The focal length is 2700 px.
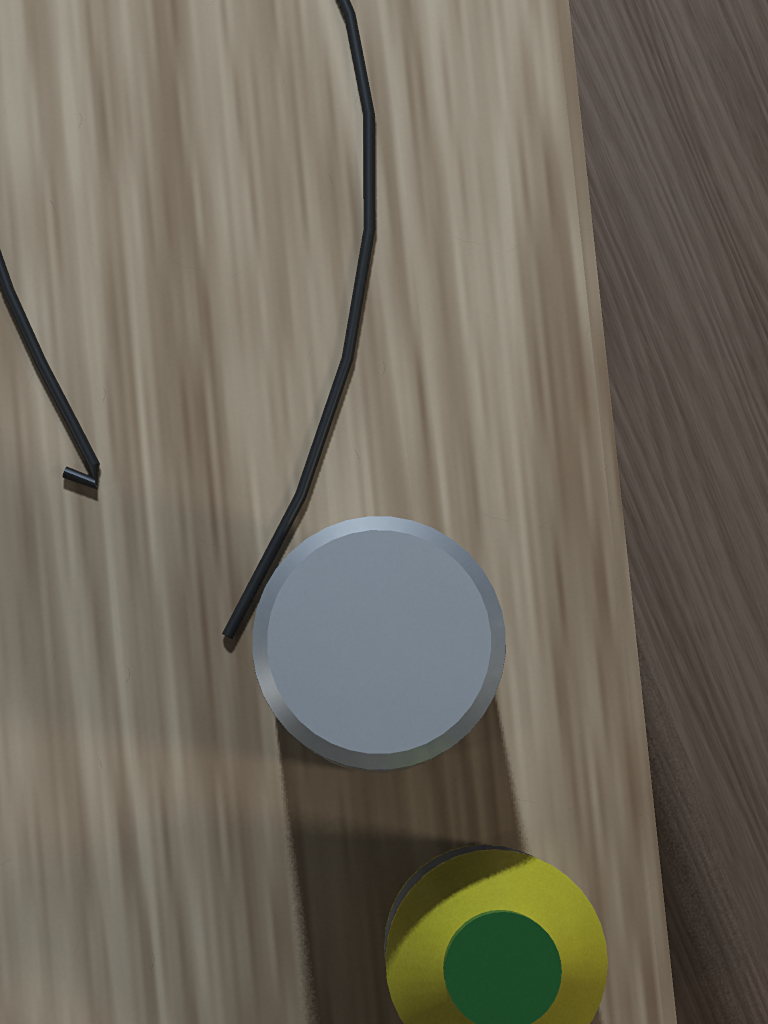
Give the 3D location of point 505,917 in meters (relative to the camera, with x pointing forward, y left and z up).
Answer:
(0.691, -0.031, -0.104)

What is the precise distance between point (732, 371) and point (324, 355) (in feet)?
2.16

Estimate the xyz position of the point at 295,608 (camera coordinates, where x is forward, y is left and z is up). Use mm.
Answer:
(699, 23, -25)

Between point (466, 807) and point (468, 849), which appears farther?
point (466, 807)

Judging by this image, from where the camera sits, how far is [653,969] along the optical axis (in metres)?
0.81

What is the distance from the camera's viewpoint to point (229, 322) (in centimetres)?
83.1

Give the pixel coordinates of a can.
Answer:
[379,643]

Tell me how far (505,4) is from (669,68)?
0.65m

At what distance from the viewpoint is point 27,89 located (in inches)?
32.99

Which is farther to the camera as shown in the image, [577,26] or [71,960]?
[577,26]

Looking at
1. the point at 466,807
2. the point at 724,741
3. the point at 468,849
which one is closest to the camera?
the point at 468,849

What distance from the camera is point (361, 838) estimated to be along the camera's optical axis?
0.81 metres

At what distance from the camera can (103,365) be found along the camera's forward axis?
2.720 ft

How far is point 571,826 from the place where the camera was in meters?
0.81

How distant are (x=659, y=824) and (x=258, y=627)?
30.03 inches

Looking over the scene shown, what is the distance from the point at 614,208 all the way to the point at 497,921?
2.705 ft

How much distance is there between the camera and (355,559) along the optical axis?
70.1 cm

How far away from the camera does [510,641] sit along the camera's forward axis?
82.1cm
